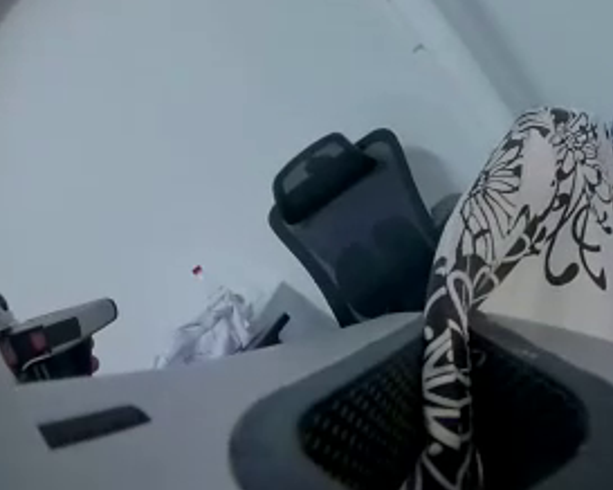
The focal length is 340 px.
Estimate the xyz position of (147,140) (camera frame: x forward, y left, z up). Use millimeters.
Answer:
(1291, 605, 345)

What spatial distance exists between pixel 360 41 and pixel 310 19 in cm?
20.2

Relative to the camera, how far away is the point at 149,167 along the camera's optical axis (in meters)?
1.306

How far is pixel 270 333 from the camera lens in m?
0.881

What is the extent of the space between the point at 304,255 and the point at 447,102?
2.113 ft

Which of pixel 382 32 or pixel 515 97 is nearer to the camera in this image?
pixel 515 97

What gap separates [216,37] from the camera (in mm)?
1164

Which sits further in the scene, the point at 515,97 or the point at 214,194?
the point at 214,194

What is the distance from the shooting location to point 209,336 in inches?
36.34

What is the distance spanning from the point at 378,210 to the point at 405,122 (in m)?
0.324

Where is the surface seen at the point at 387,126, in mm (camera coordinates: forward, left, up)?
(1091, -254, 391)

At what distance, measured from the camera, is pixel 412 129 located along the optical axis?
107.2cm

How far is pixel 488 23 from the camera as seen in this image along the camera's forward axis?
66.9cm

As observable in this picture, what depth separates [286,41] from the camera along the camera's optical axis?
1110mm

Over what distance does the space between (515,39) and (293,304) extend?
109.8 cm

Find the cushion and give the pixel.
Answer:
(551, 216)

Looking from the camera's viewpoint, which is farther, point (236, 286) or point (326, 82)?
point (236, 286)

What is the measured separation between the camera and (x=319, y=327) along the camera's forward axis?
50.88 inches
